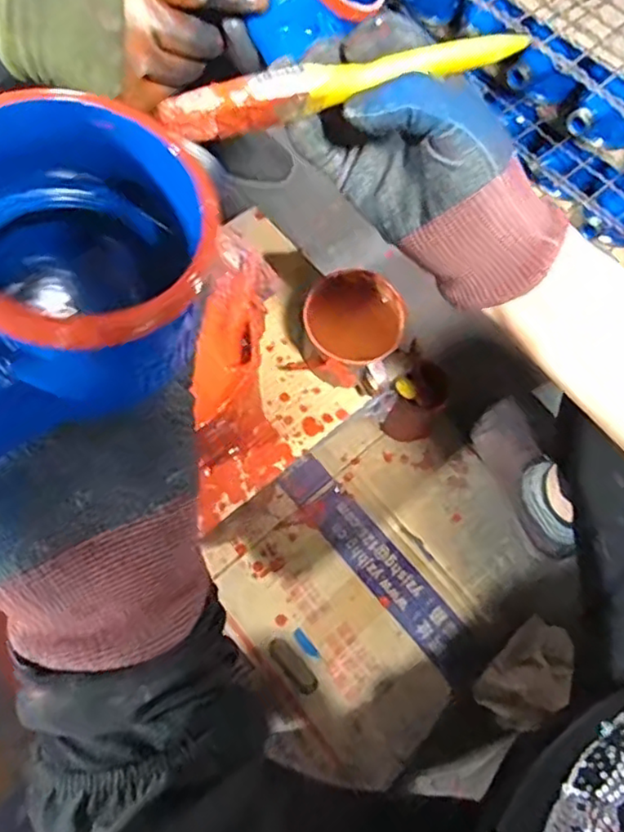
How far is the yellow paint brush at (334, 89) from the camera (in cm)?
29.2
